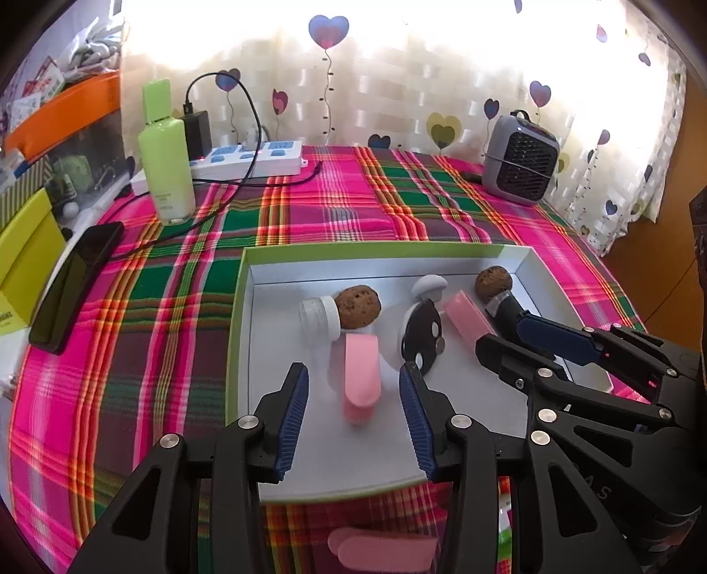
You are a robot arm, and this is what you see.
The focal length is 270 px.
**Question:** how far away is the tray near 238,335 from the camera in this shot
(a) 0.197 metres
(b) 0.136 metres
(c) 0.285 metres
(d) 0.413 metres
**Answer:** (b) 0.136 metres

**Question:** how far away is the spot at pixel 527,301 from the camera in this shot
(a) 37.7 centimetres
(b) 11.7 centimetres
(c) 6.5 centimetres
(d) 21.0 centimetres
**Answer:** (d) 21.0 centimetres

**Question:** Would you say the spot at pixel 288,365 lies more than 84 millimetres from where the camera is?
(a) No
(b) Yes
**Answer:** (b) Yes

